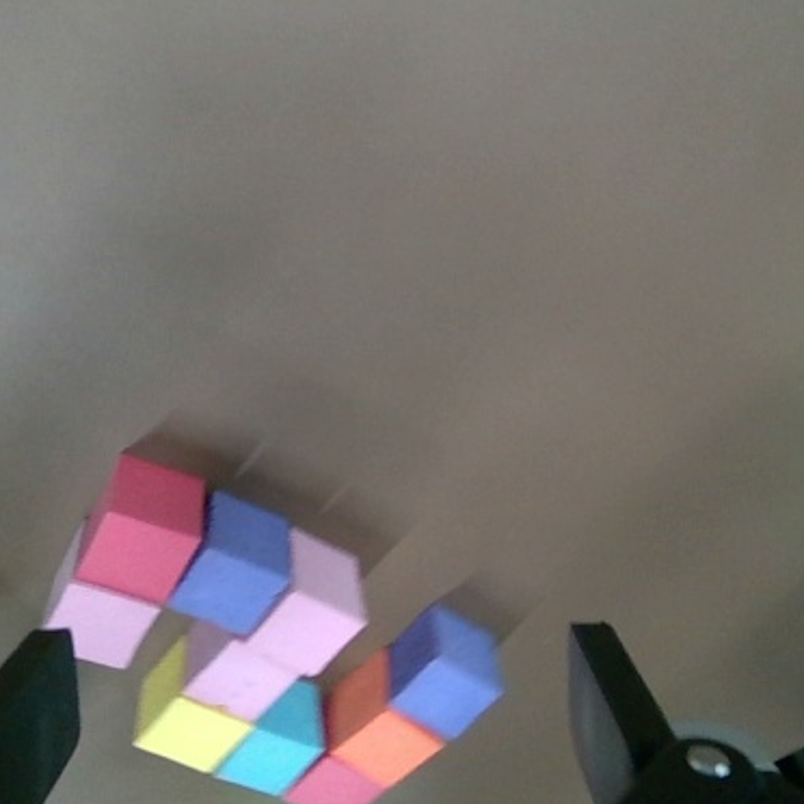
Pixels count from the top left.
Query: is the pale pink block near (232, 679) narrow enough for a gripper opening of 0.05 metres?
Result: No
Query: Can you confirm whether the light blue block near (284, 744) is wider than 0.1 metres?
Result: No
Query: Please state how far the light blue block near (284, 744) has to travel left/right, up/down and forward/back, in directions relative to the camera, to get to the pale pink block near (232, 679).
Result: Left by 0.032 metres, up by 0.064 metres, back by 0.037 metres
